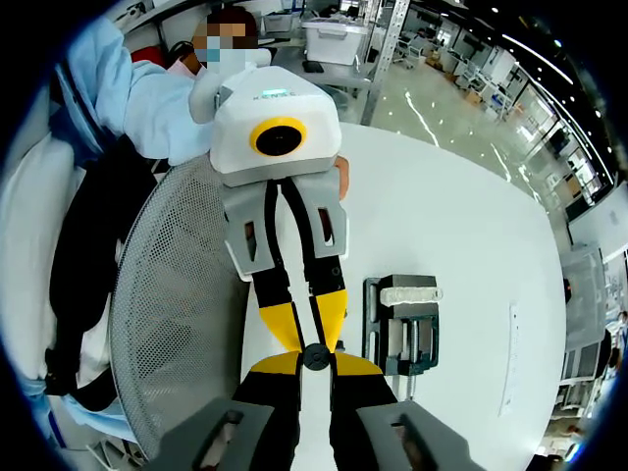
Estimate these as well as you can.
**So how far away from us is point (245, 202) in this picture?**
128 mm or so.

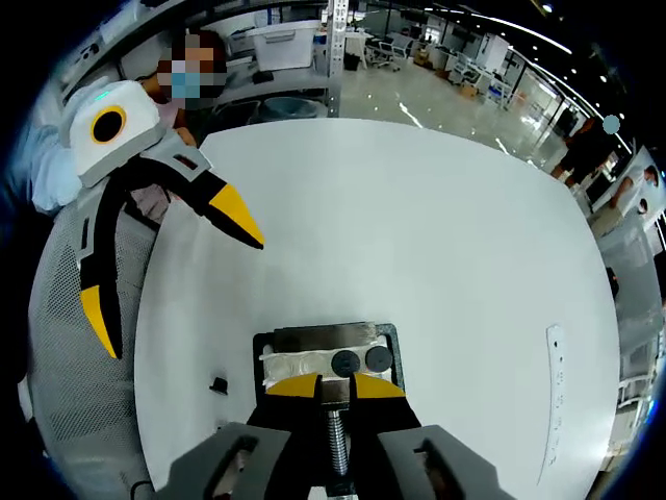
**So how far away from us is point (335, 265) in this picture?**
234 mm or so.

